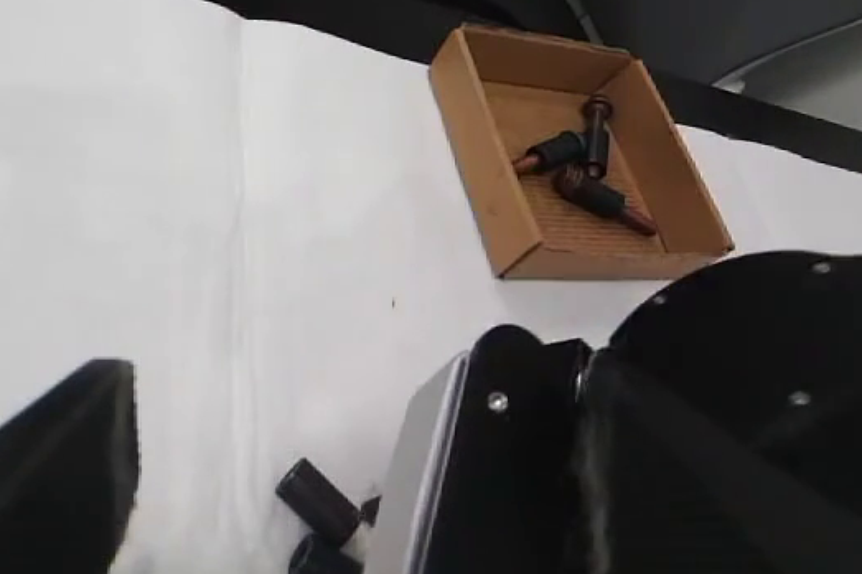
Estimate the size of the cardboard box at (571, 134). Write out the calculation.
Actual size ≈ 16.3 cm
Endpoints: (538, 35), (619, 277)
Apparent size = √((619 − 538)² + (277 − 35)²) = 255 px
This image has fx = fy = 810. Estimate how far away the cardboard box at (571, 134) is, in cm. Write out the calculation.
Distance = focal length × actual size ÷ apparent size = 810 × 16.3 ÷ 255 = 51.8 cm
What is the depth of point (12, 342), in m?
0.319
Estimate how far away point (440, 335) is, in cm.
40.7
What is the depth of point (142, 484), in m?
0.310
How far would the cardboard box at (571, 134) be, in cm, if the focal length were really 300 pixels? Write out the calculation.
Distance = focal length × actual size ÷ apparent size = 300 × 16.3 ÷ 255 = 19.2 cm
